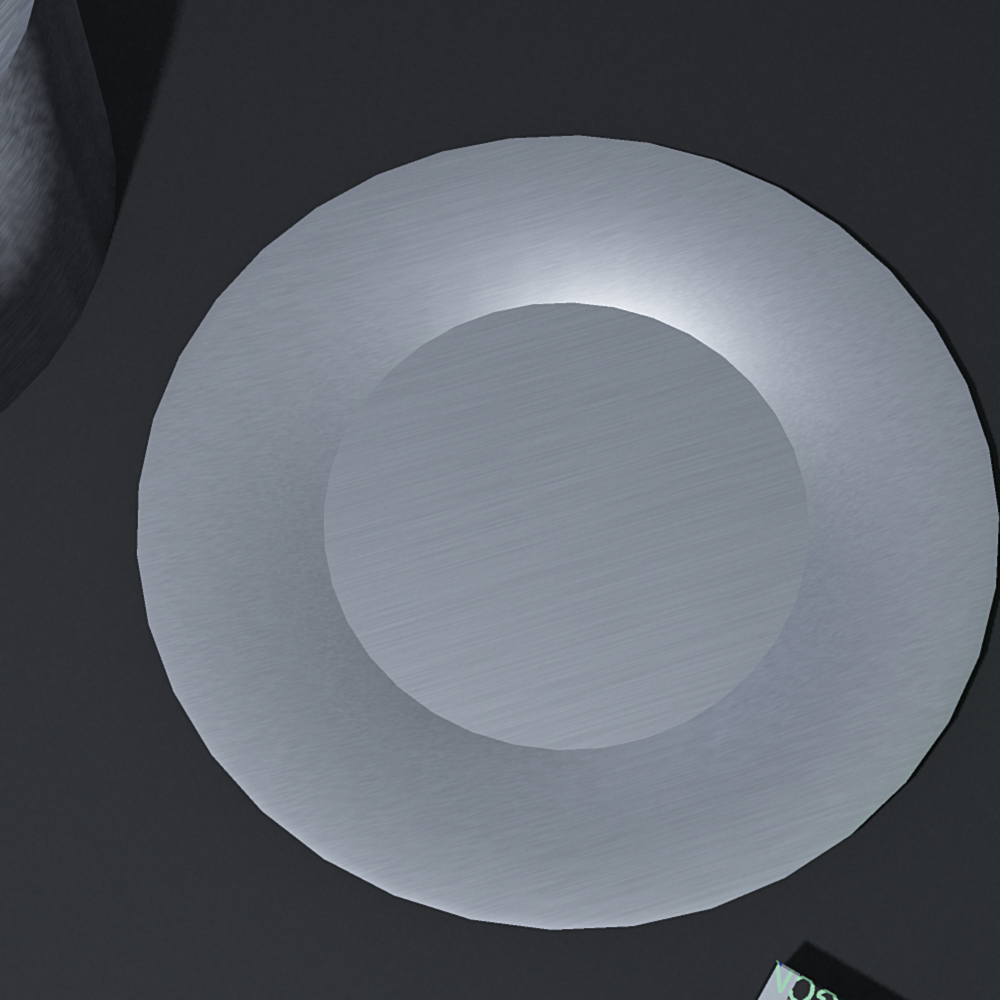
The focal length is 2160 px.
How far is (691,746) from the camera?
0.551 m

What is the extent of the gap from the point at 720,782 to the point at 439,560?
0.095m

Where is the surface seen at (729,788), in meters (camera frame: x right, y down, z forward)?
(0.058, 0.072, 0.542)

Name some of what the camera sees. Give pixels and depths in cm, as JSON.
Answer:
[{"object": "plate", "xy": [567, 532], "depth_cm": 57.7}]

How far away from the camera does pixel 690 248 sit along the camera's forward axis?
23.77 inches

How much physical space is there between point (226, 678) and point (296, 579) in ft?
0.111

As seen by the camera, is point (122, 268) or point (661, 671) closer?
point (661, 671)

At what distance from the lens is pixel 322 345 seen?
1.947ft

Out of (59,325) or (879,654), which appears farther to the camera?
(59,325)

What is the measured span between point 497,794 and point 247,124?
0.715ft

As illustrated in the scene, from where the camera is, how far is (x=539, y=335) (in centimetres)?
60.1

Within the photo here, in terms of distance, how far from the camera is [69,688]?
56.6 cm

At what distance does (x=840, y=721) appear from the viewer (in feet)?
1.798

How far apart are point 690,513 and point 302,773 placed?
0.125 metres

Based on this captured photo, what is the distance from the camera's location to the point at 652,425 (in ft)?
1.934

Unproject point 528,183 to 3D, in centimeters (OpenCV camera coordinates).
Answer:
(0.8, -8.9, 61.0)

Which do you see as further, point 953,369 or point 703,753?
point 953,369

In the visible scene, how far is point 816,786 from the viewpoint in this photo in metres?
0.540
